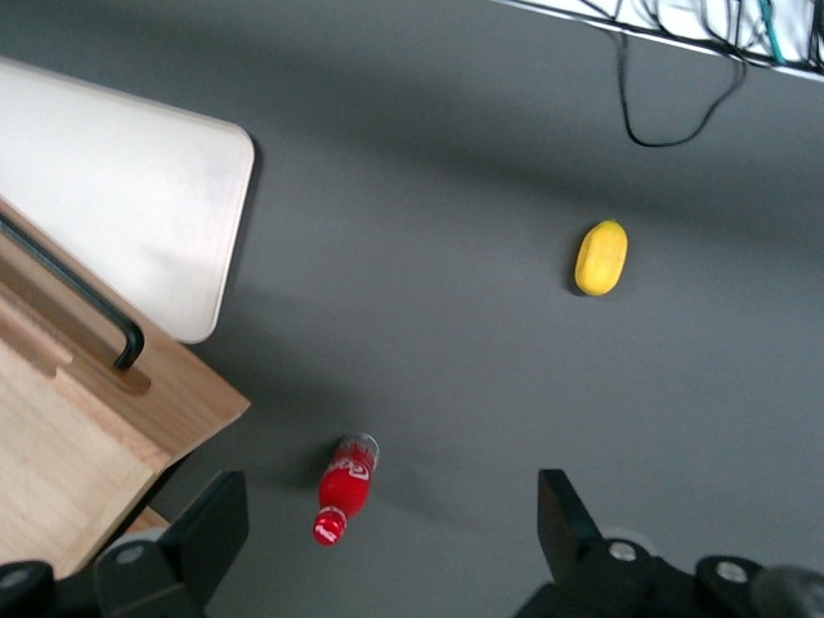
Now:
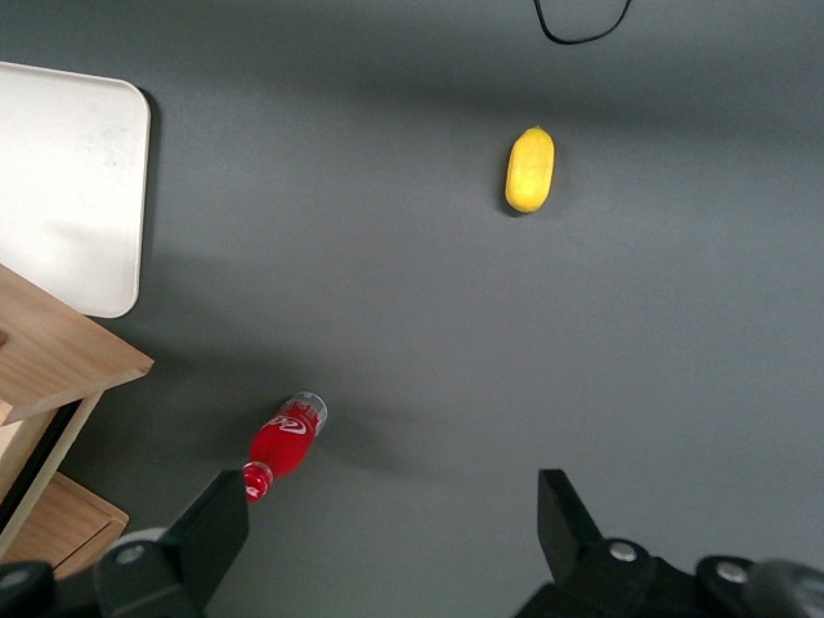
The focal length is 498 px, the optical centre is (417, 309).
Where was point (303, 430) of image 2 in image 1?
[366, 475]
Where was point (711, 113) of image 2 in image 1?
[769, 225]
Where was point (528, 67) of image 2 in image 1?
[609, 162]
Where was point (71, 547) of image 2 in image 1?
hidden
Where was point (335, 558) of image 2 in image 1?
[365, 591]
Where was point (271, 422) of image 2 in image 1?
[338, 466]
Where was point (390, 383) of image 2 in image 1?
[442, 434]
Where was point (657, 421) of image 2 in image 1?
[684, 499]
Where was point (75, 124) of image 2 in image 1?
[182, 158]
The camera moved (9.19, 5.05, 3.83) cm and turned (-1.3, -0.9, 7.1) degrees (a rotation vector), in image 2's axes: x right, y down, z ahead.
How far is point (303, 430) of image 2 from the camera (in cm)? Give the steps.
Match in image 1: (366, 475)
Lens distortion: small
Without the rotation = (366, 475) rotated by (1.3, 0.9, -7.1) degrees = (394, 467)
Disparity in x = 394 − 303 = 91 px
Pixels from centre = 394 − 417 = -23 px
Depth = (focal length × move right − pixels from centre × move ahead) ÷ disparity = (498 × 9.19 − (-23) × 3.83) ÷ 91 = (4576.62 − (-88.09)) ÷ 91 = 4664.71 ÷ 91 = 51.3 cm
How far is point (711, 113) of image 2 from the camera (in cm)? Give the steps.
Match in image 1: (769, 225)
Lens distortion: small
Without the rotation = (769, 225) rotated by (1.3, 0.9, -7.1) degrees = (769, 168)
Disparity in x = 769 − 711 = 58 px
Pixels from centre = 769 − 417 = 352 px
Depth = (focal length × move right − pixels from centre × move ahead) ÷ disparity = (498 × 9.19 − 352 × 3.83) ÷ 58 = (4576.62 − 1348.16) ÷ 58 = 3228.46 ÷ 58 = 55.7 cm
